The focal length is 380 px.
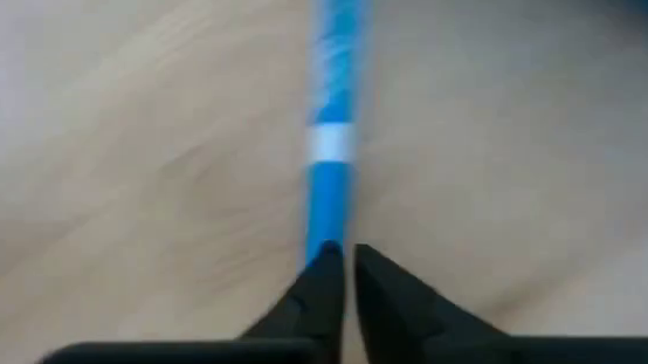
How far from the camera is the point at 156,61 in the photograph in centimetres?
13.8

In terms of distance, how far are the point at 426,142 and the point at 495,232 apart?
3.7 cm

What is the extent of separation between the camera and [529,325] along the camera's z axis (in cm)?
12.3

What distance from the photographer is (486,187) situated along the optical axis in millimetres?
128

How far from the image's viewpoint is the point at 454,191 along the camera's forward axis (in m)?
0.13

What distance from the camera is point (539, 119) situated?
12.8 cm

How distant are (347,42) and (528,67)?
0.199ft

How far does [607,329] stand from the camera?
0.12m

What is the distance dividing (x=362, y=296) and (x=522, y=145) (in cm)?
7.8

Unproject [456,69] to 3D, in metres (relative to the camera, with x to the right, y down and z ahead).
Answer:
(0.045, -0.038, 0.131)

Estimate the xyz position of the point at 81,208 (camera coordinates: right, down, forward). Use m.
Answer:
(-0.090, 0.010, 0.135)

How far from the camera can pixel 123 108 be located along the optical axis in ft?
0.45

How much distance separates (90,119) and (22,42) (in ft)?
0.14

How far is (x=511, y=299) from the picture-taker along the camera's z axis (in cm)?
12.5
